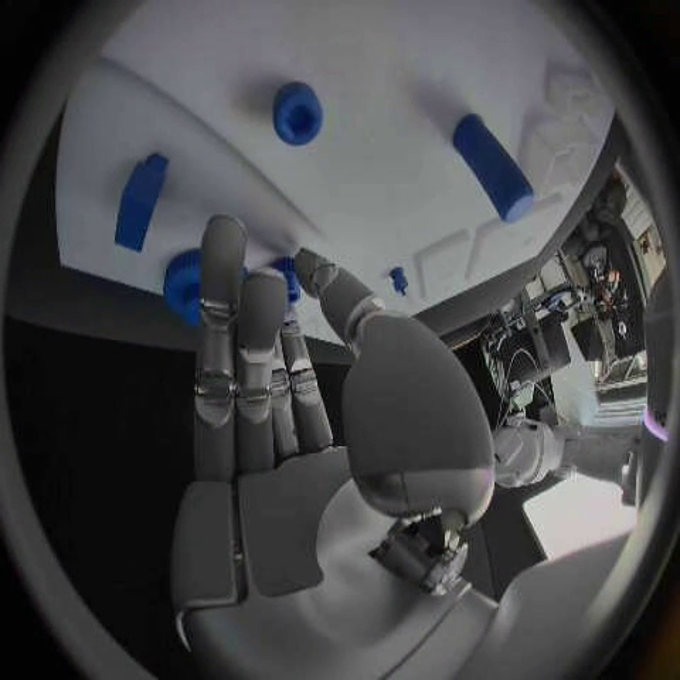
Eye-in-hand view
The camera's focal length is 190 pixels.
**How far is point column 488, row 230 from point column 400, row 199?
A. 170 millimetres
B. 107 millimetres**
B

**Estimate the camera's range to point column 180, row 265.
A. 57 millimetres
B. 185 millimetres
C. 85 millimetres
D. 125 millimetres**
C

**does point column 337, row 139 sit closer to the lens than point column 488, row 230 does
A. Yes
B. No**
A

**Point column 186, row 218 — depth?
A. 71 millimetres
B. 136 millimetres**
A

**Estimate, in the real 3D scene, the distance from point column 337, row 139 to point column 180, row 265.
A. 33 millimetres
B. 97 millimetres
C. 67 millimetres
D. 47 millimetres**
B

